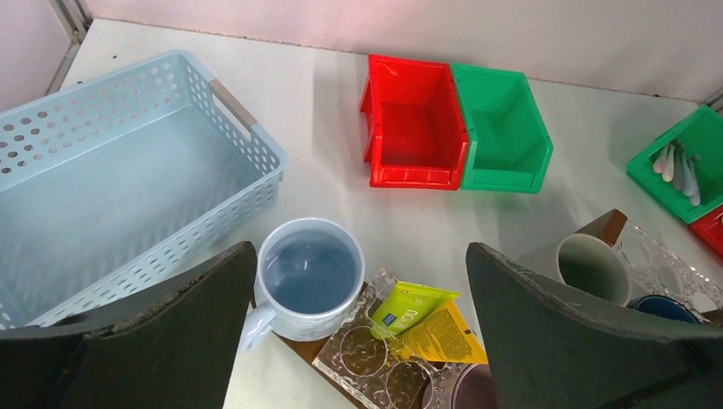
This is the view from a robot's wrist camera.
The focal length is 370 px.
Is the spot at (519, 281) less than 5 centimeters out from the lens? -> No
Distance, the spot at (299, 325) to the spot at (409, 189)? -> Roughly 26.2 centimeters.
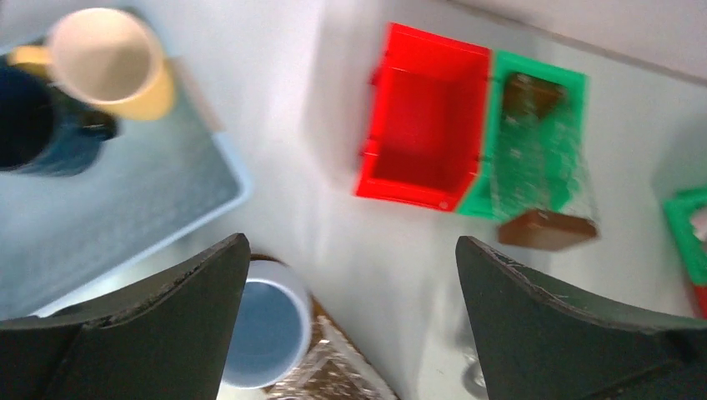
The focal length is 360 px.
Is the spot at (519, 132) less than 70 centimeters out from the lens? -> Yes
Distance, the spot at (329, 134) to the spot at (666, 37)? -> Roughly 46.6 centimeters.
